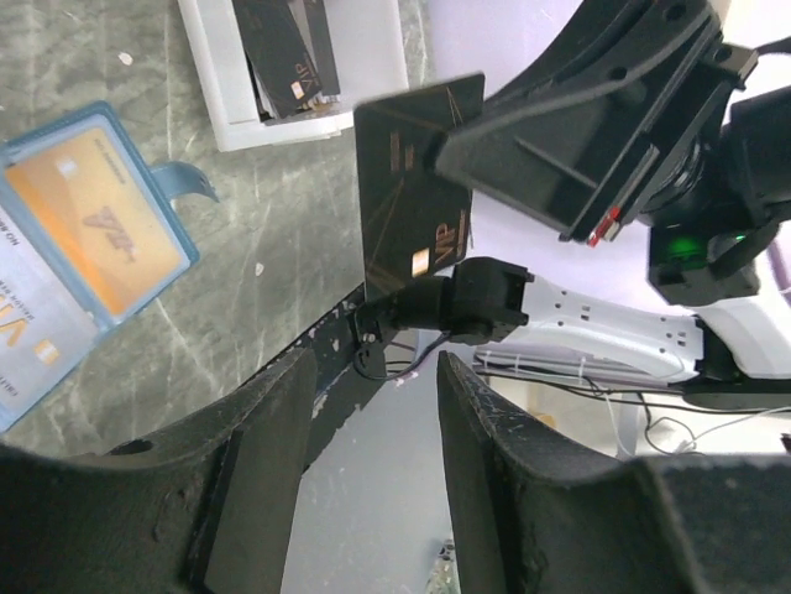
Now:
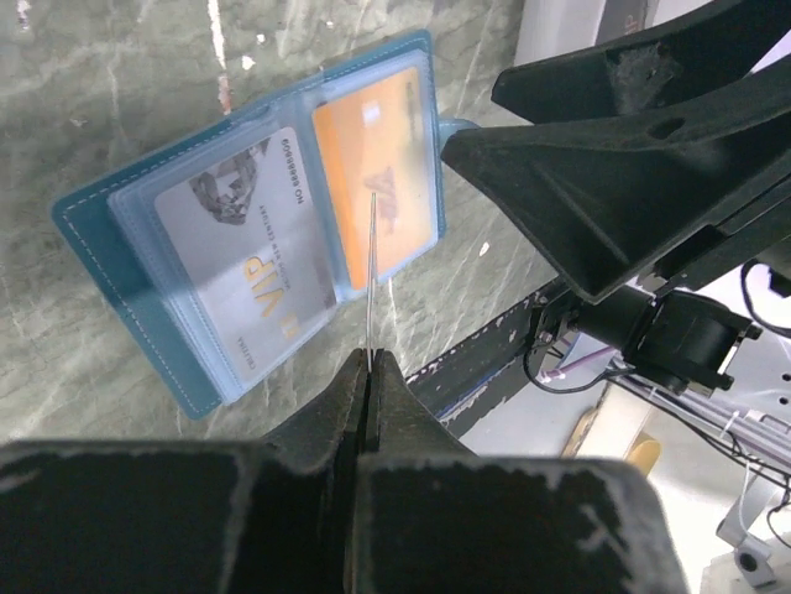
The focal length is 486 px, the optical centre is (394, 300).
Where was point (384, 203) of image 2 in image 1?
[114, 237]
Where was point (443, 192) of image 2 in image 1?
[182, 223]
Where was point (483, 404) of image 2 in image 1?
[333, 413]
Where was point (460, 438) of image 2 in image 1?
[323, 451]
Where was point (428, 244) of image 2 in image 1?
[180, 266]
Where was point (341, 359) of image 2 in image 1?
[137, 387]
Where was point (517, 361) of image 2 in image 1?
[351, 367]
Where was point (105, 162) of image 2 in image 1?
out of view
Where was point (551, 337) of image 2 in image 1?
[375, 336]
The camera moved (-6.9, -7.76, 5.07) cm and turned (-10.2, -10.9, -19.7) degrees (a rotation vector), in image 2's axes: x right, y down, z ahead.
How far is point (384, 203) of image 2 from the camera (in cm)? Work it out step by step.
In image 1: (114, 237)
Lens distortion: small
Corrected for the turn = (114, 237) rotated by (10.2, 10.9, 19.7) degrees = (263, 82)
Shift in x = 263 − 384 = -121 px
Pixels from centre = 263 − 394 = -131 px
Depth = (focal length × move right − pixels from centre × move ahead) ÷ shift = (486 × (-6.9) − (-131) × 5.07) ÷ (-121) = (-3353.4 − (-664.17)) ÷ (-121) = -2689.23 ÷ (-121) = 22.2 cm
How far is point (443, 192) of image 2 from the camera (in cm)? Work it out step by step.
In image 1: (182, 223)
Lens distortion: small
Corrected for the turn = (182, 223) rotated by (10.2, 10.9, 19.7) degrees = (327, 87)
Shift in x = 327 − 443 = -116 px
Pixels from centre = 327 − 394 = -67 px
Depth = (focal length × move right − pixels from centre × move ahead) ÷ shift = (486 × (-6.9) − (-67) × 5.07) ÷ (-116) = (-3353.4 − (-339.69)) ÷ (-116) = -3013.71 ÷ (-116) = 26.0 cm
